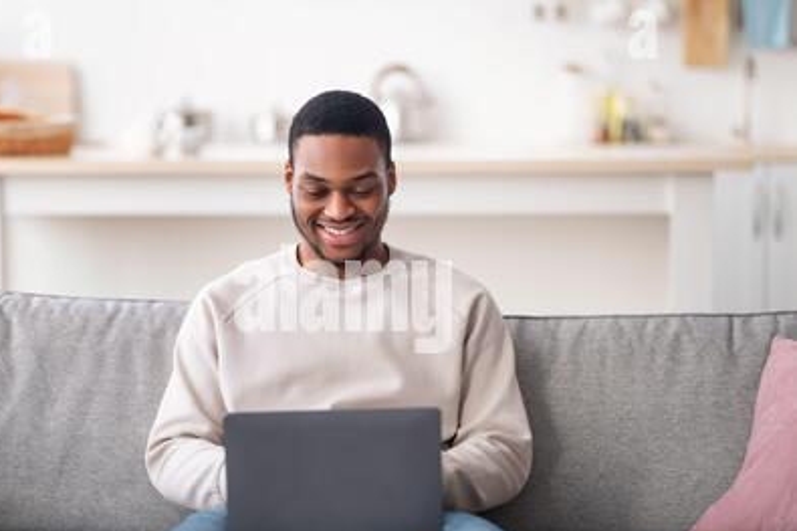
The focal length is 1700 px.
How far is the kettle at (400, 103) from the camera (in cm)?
540.2
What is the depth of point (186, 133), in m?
4.73
